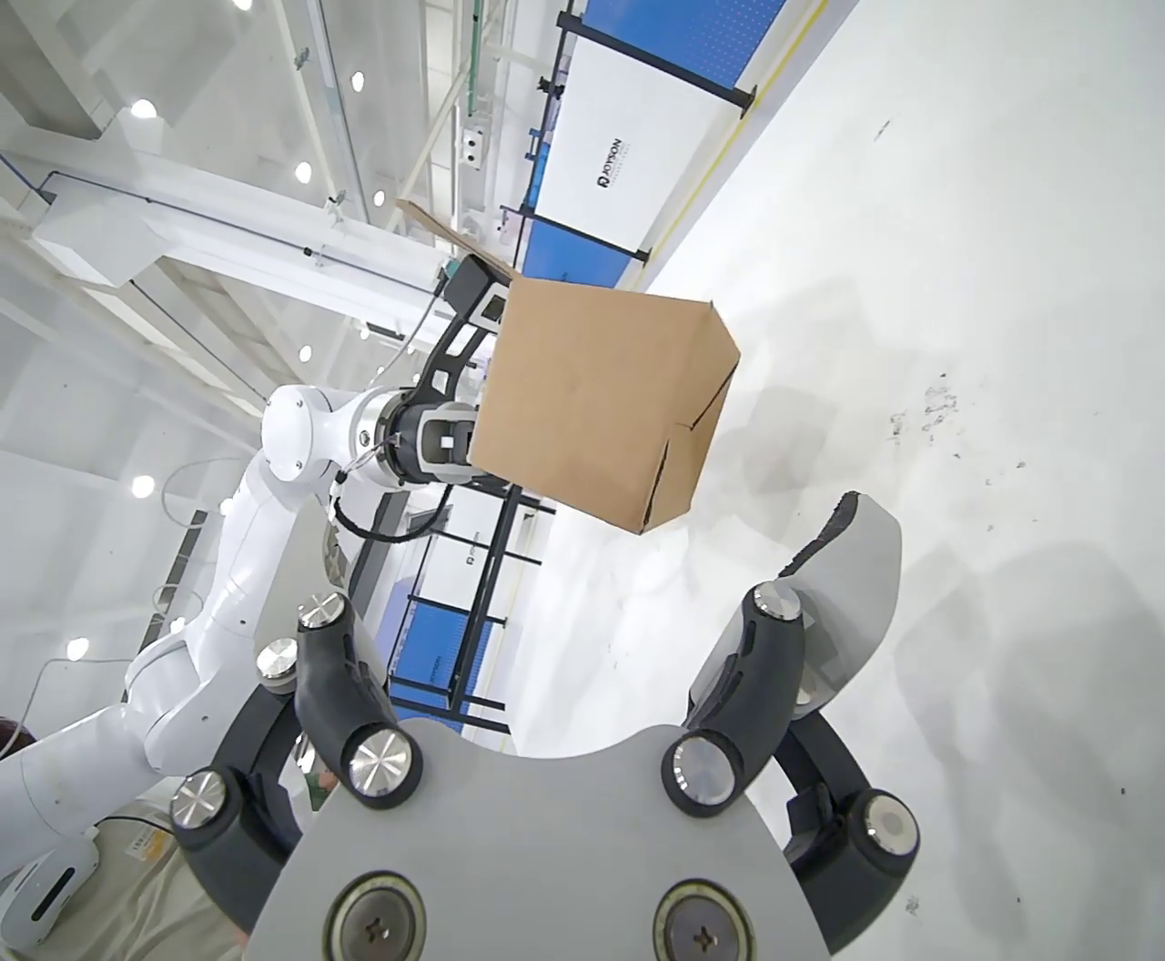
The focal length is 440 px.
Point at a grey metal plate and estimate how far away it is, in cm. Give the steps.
Position in the image: (556, 859)
Edge pixels: (302, 840), (774, 840)
Size in pixels = 774 − 302 = 472 px
Actual size ≈ 5.6 cm
Depth = focal length × actual size ÷ size in pixels = 440 × 5.6 ÷ 472 = 5.2 cm
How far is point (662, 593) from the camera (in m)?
0.28
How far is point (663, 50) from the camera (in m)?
2.32
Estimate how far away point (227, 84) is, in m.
2.99
